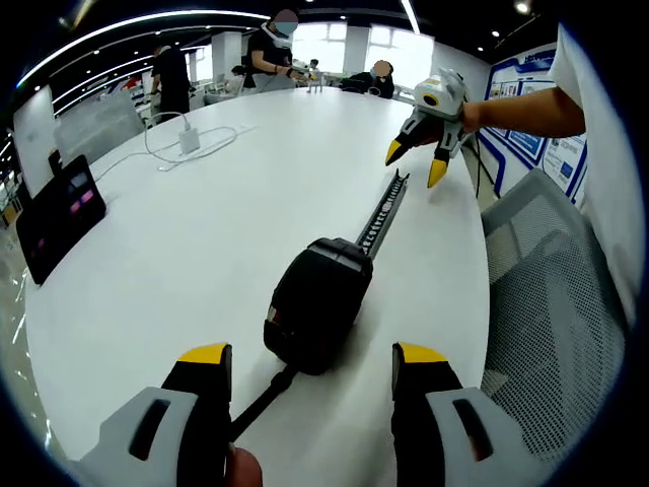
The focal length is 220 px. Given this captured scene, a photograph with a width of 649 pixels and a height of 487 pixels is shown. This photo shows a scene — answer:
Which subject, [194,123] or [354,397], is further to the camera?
[194,123]

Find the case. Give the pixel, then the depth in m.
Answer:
(318,302), 0.100 m

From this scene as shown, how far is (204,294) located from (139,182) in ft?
1.15

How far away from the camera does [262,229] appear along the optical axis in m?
0.25

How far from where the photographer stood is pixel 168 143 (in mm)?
468

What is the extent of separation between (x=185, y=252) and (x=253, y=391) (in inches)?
6.65

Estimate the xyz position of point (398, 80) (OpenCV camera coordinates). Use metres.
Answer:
(1.891, -3.957, 3.709)

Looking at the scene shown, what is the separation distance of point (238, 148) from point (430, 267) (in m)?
0.43

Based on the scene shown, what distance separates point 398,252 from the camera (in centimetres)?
23.9

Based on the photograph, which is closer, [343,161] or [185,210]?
[185,210]

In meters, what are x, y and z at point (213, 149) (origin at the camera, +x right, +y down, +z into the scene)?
(-0.236, -0.220, 0.408)

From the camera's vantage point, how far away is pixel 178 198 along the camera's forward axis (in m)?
0.28

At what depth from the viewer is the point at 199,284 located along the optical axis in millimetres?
189

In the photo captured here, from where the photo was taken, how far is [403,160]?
43.1 cm

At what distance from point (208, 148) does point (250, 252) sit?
1.156ft

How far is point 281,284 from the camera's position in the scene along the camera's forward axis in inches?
4.09

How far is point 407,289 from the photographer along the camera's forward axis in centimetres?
20.5

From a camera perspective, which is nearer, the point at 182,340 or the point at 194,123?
the point at 182,340
